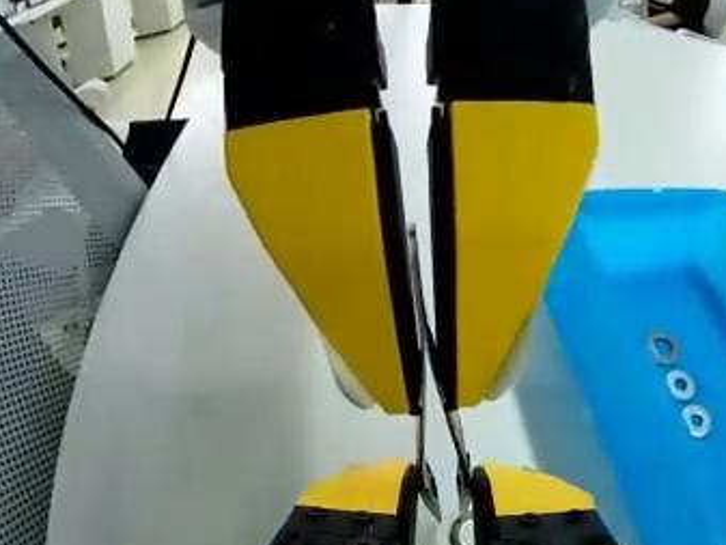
Q1. What's the depth of the container at (x=724, y=380) in this frame?
A1. 15.9 centimeters

Q2. How far off is the spot at pixel (x=238, y=438) from whoever took this picture?
A2. 16.8 centimeters

Q3. Estimate how far from the lens the spot at pixel (x=130, y=311) is.
A3. 21.8 centimeters

Q4. I'm wondering how far the container at (x=724, y=380) is from the spot at pixel (x=130, y=311).
A4. 29.7 centimeters

Q5. Next, the distance between the spot at pixel (x=199, y=162) and the spot at pixel (x=302, y=513).
A5. 28.9 centimeters

Q6. Tell me how far into the scene the spot at pixel (x=164, y=78) sits, measured from the camera.
A6. 251.7 centimeters

Q7. Distance between the spot at pixel (x=164, y=78) and the spot at pixel (x=238, y=438) please
A7. 294.2 centimeters

Q8. Taking depth into account, what's the distance between the spot at pixel (x=143, y=50) and the spot at pixel (x=225, y=268)?
A8. 384.2 centimeters

